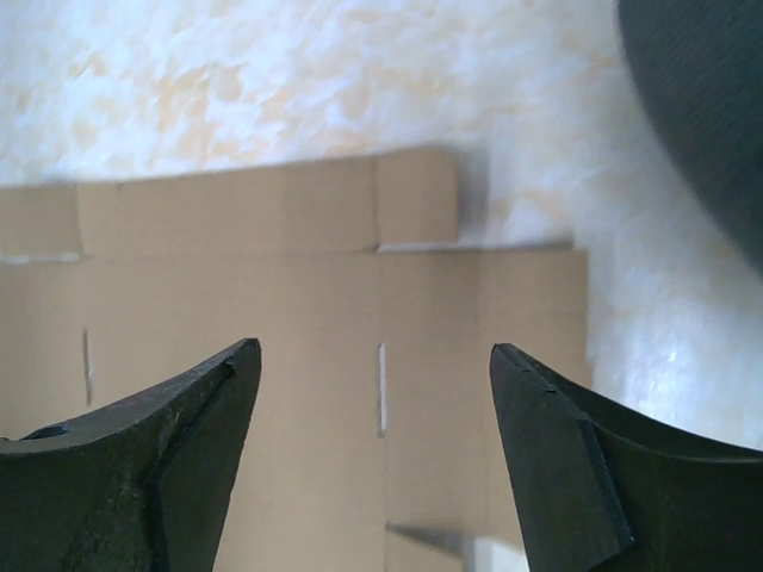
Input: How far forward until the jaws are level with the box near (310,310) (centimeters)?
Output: Approx. 11.2cm.
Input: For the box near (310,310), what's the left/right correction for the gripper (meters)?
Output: My estimate is 0.044m to the left.
